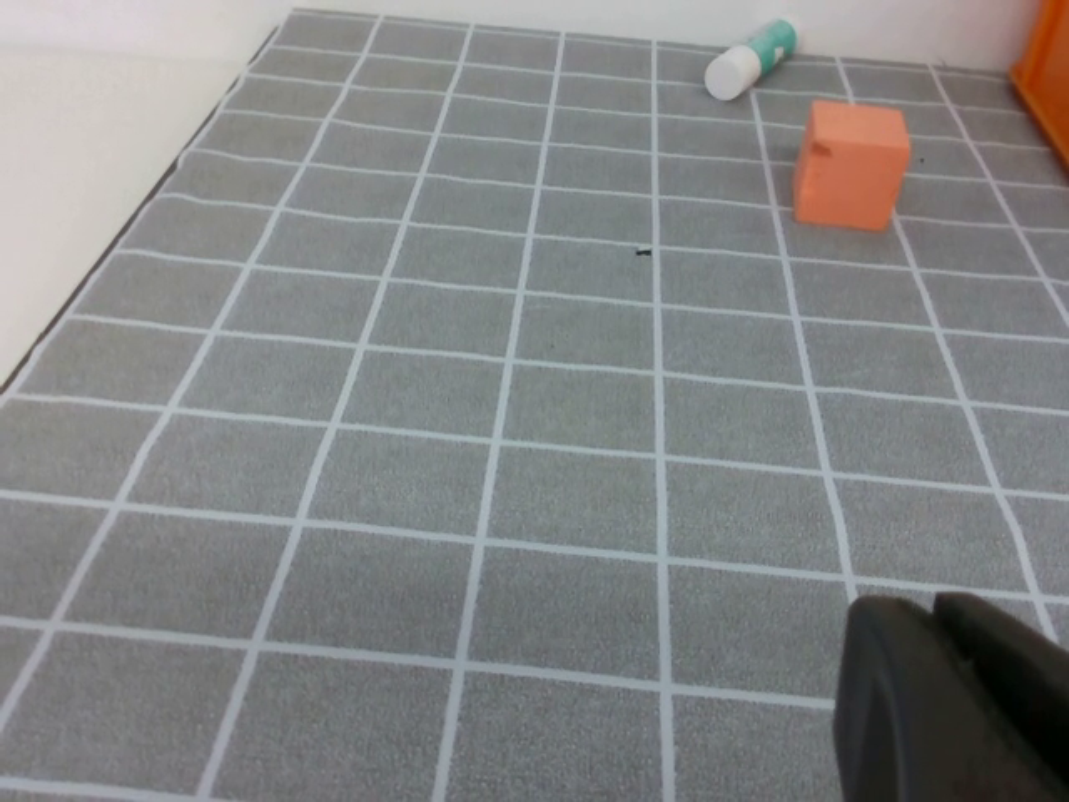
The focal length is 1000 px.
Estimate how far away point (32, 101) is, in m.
0.525
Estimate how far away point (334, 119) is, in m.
0.472
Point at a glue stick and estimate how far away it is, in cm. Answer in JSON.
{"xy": [752, 59], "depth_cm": 50.3}
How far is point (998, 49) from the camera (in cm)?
54.2
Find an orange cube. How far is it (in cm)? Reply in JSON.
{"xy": [852, 166], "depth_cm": 39.8}
